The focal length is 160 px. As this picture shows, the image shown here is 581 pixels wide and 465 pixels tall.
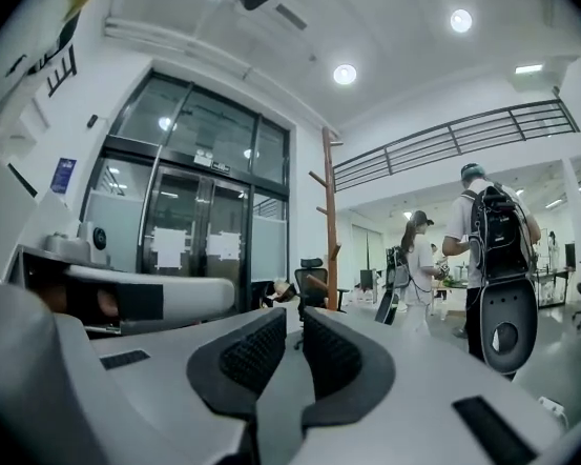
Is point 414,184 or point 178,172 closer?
point 178,172

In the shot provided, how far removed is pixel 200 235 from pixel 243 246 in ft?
2.526

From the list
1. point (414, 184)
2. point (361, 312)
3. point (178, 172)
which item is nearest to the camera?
point (178, 172)

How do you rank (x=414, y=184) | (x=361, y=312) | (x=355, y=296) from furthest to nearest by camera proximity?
(x=355, y=296)
(x=361, y=312)
(x=414, y=184)

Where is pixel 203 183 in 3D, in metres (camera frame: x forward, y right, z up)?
(2.404, -1.455, 0.805)

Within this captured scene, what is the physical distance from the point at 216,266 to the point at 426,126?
507.1 centimetres

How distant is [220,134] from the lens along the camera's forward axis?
8.894 feet

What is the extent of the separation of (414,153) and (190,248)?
4671mm

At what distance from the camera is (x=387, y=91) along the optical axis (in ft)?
8.931

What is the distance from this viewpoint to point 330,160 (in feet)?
2.012

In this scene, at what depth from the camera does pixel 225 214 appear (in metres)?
2.624

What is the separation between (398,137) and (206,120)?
13.790 feet

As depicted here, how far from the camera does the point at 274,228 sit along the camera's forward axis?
3319 millimetres

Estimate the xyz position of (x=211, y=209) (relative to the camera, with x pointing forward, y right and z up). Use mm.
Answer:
(2473, -1305, 369)

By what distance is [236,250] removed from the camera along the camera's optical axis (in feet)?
8.873

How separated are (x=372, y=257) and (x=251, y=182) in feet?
18.711

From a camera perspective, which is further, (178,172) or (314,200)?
(314,200)

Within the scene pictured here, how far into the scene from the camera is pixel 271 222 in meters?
3.281

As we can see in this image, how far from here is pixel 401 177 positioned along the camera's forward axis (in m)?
2.839

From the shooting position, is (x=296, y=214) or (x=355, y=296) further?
(x=355, y=296)

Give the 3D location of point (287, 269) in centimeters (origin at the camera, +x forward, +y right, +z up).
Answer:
(339.4, -6.9, -80.9)

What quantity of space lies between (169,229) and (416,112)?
217.14 inches

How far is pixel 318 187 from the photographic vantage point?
3.984 m
